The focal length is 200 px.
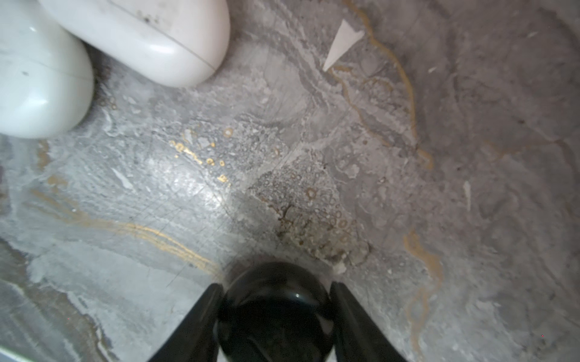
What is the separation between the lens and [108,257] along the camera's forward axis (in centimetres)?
10.4

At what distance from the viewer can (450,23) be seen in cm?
7.9

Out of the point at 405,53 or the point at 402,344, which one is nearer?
the point at 405,53

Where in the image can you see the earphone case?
[274,316]

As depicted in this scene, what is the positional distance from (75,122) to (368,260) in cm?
14.2

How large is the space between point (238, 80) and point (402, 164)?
0.260 ft

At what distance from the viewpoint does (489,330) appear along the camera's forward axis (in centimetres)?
10.5

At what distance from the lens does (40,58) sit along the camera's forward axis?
2.68 inches

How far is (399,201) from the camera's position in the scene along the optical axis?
9.3 cm

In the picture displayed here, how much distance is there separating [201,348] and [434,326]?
115mm

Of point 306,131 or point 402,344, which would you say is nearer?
point 306,131

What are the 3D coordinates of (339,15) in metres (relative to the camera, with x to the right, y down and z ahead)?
(0.024, -0.060, 0.079)

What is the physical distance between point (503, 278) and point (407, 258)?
1.88 inches

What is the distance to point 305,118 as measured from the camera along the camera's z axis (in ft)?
0.287

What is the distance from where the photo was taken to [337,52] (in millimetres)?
82

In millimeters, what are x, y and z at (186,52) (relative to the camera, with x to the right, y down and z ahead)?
(-30, -39, 67)

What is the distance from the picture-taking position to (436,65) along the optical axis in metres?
0.082

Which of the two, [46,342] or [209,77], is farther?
[46,342]
